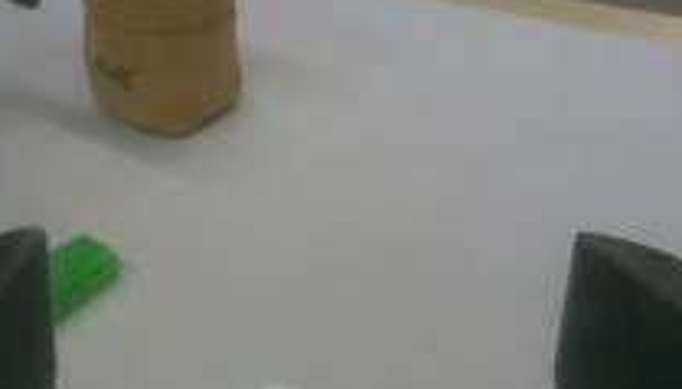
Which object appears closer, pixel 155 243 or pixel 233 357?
pixel 233 357

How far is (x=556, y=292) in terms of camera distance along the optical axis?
0.27 meters

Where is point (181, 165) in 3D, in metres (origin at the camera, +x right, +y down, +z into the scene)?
(-0.078, -0.014, 0.337)

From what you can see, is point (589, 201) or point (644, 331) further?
point (589, 201)

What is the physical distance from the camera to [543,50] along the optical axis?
43.8 centimetres

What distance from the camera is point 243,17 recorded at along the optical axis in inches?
19.20

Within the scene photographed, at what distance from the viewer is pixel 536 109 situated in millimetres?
380

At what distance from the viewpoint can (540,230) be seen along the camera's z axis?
0.30 m

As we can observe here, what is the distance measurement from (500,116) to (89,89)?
229mm

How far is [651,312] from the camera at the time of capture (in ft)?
0.28

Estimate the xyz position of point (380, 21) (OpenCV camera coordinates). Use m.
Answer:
(0.024, -0.113, 0.476)

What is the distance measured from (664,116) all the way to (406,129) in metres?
0.12

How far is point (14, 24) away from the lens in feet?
1.59

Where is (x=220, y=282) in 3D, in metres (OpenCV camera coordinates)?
(-0.047, 0.034, 0.270)

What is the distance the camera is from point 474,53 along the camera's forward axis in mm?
434

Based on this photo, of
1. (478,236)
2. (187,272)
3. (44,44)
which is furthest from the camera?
(44,44)

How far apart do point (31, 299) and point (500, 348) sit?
0.19 m

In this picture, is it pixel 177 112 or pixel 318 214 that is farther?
pixel 177 112

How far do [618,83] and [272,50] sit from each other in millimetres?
195

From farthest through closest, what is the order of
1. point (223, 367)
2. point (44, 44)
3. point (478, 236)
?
point (44, 44) → point (478, 236) → point (223, 367)

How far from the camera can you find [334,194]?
1.046 ft

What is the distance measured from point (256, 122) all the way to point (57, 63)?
154 millimetres

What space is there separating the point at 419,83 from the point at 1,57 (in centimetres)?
26.7
